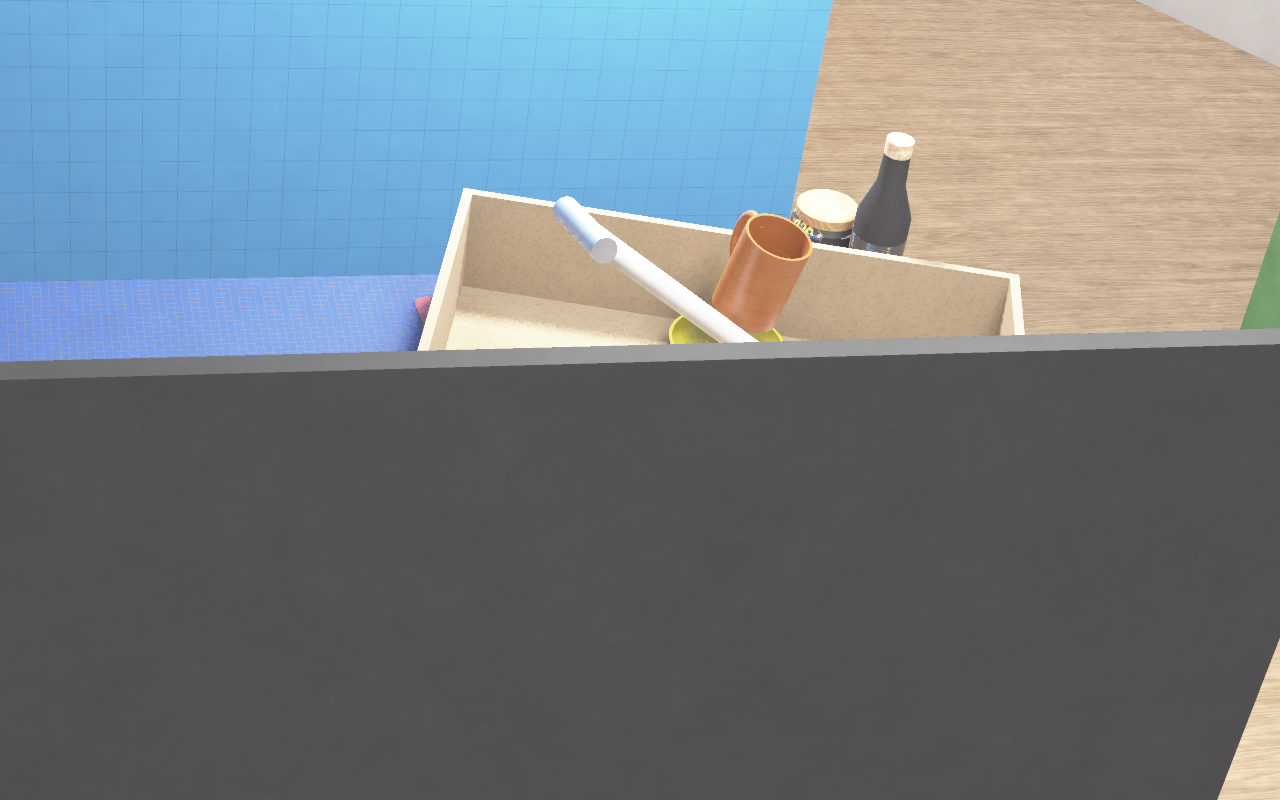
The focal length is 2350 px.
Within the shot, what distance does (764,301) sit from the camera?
2390 millimetres

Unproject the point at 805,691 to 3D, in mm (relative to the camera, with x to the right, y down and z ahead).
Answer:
(129, 227, 1830)

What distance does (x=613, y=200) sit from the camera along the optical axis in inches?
118.08

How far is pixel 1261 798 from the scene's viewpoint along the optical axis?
341.8 centimetres

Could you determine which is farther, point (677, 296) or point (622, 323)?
point (622, 323)

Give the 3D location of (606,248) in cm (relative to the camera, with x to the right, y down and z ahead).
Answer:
(-3.2, -14.5, 224.2)

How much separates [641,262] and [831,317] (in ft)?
1.029

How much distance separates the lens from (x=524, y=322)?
2.523 metres

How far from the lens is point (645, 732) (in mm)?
1817

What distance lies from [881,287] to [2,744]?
116.8 centimetres

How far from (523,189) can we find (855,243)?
1.864 feet

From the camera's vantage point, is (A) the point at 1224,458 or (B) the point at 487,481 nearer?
(B) the point at 487,481

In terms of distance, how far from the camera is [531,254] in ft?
8.315

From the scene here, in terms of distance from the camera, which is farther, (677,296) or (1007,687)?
(677,296)

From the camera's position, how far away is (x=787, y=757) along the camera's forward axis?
73.67 inches

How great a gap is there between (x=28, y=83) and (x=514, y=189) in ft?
1.992

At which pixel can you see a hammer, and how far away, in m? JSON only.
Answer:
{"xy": [644, 272], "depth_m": 2.320}

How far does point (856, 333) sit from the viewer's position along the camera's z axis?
2.558 metres
